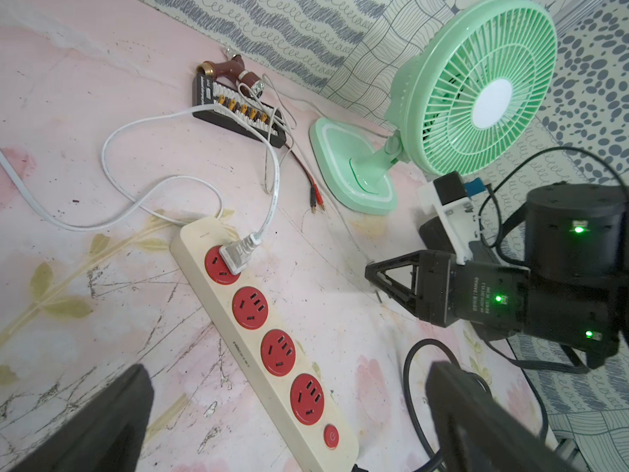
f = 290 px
How far do I need to slide sideways to line up with the green desk fan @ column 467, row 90 in inches?
=> Right 8.7 inches.
How much up or down, in end-effector terms, separates the jaws' aim from the green desk fan in inches?
=> Up 2.1 inches.
Measured only along the gripper's pointing direction, how far away from the fingertips is the green desk fan in inches?
=> 12.9 inches.
